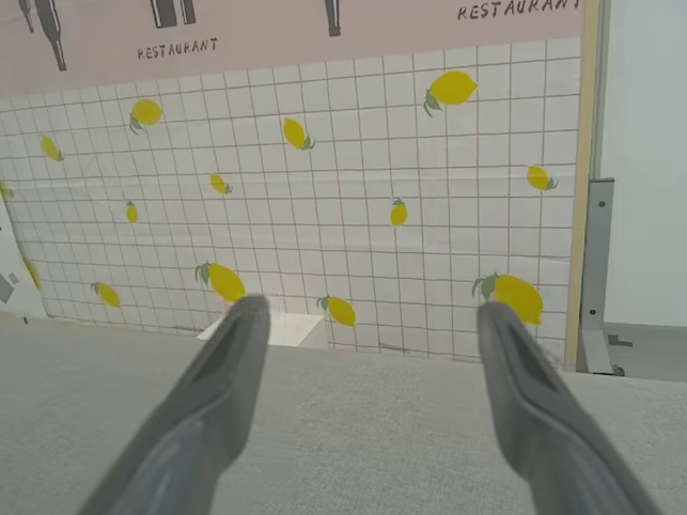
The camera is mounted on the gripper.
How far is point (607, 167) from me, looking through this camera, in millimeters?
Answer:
941
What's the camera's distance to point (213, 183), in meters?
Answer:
1.044
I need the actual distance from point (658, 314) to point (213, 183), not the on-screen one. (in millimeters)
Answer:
895
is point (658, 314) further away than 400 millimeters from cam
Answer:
yes
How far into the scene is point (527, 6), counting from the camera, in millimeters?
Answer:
751
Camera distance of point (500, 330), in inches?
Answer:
3.9
